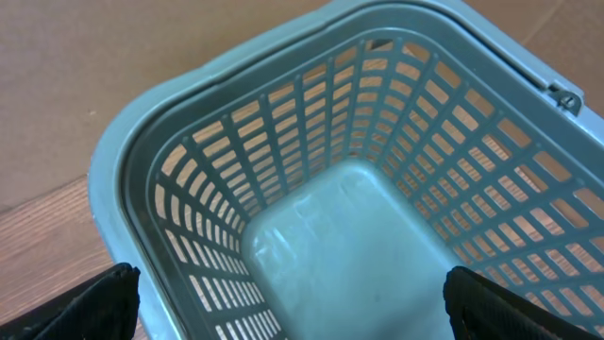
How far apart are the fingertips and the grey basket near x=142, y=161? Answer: Around 156 millimeters, I'd say.
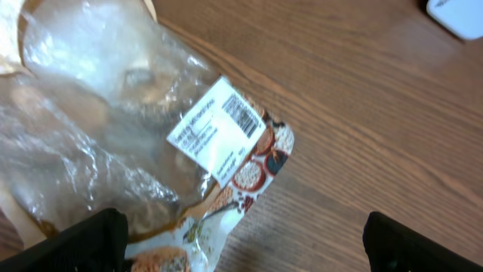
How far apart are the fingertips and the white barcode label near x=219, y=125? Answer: Around 53 millimeters, I'd say.
